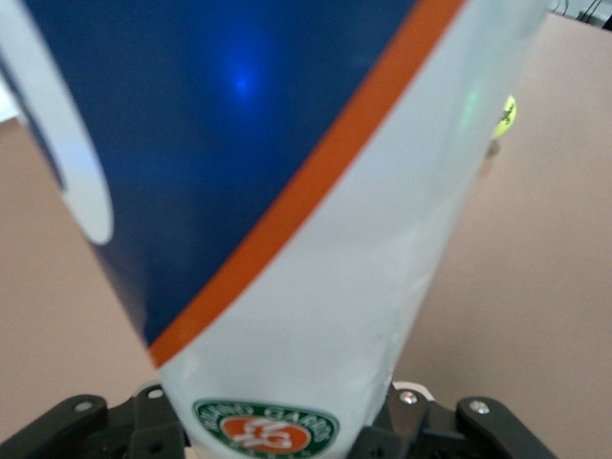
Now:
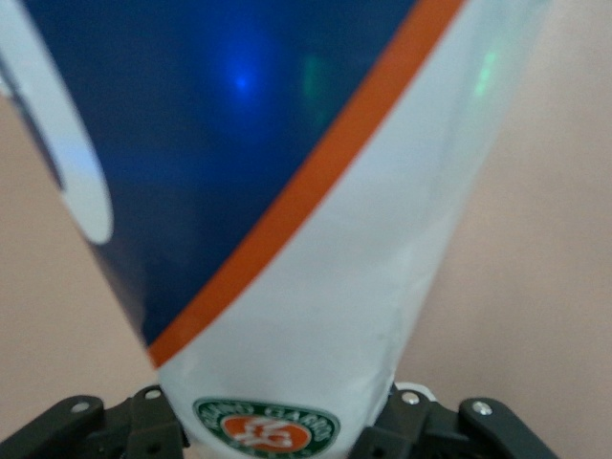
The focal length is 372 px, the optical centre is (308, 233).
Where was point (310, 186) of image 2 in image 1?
moved
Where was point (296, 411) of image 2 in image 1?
moved
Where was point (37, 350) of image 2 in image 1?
[115, 359]
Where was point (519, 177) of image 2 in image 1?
[536, 222]
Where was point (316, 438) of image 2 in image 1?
moved
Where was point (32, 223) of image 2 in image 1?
hidden
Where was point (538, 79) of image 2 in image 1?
[557, 124]
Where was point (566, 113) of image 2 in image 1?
[581, 160]
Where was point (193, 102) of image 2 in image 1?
moved
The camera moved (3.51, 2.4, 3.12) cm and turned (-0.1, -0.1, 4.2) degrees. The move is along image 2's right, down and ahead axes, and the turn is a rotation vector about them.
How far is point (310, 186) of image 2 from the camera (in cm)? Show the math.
Match in image 1: it moved, so can't triangulate
Estimated depth ≈ 10.0 cm
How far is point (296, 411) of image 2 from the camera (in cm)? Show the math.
Match in image 1: it moved, so can't triangulate
Estimated depth ≈ 9.5 cm
